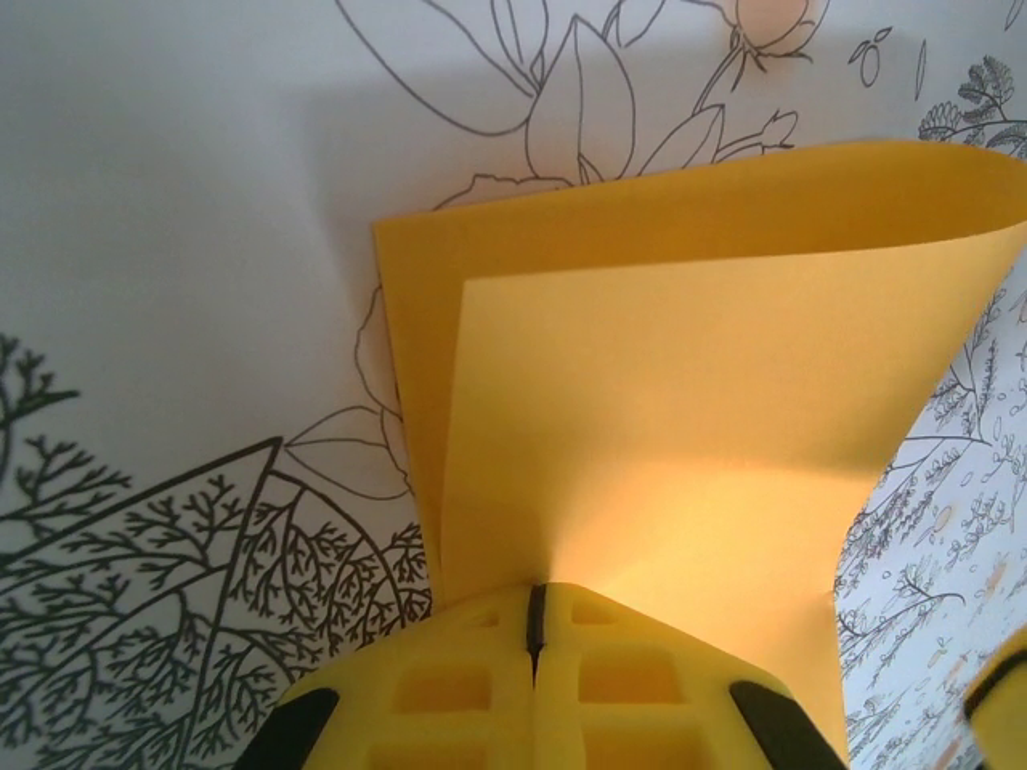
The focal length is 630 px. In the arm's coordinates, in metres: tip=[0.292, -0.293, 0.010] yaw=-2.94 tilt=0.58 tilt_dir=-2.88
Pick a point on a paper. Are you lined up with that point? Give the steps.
Paper: at (198, 180)
Spot straight below the gripper: (529, 612)
Offset right in the image ≈ -0.031 m
Offset up in the image ≈ 0.066 m
Image right, in the arm's axes = (cos(yaw), sin(yaw)) = (cos(-2.94), sin(-2.94)) = (-0.980, -0.200)
Image up, in the arm's axes = (-sin(yaw), cos(yaw)) = (0.200, -0.980)
Move = offset right · image right + offset up · image up = -0.031 · (-0.980, -0.200) + 0.066 · (0.200, -0.980) = (0.044, -0.058) m
Goal = tip + move = (0.292, -0.293) + (0.044, -0.058) = (0.336, -0.351) m
Distance to move = √(0.044² + (-0.058)²) = 0.073 m
Lined up (within 0.02 m)? 0.073 ≥ 0.02, so no
